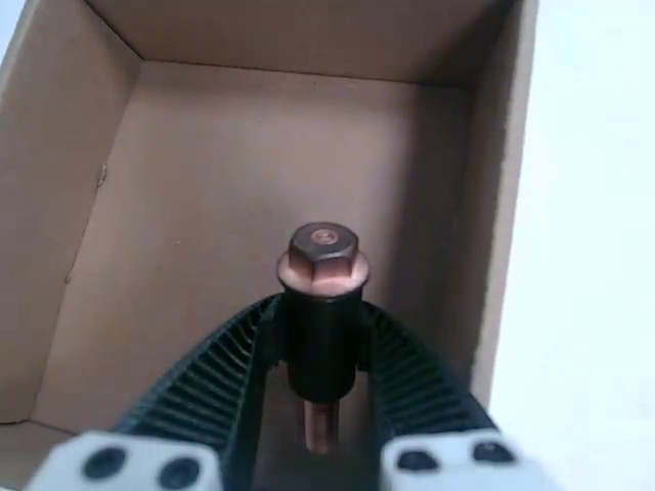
The spot at pixel [91, 45] sits 17.3 cm from the camera.
From the lens, the copper bolt at [322, 257] is about 10.5 cm away.
The black sleeve at [319, 353] has a depth from the camera of 11.9 cm.
Relative to the camera, the open cardboard box at [206, 205] sits at a depth of 17.7 cm.
Relative to the camera, the spot at pixel [418, 183] sits at a depth of 16.5 cm.
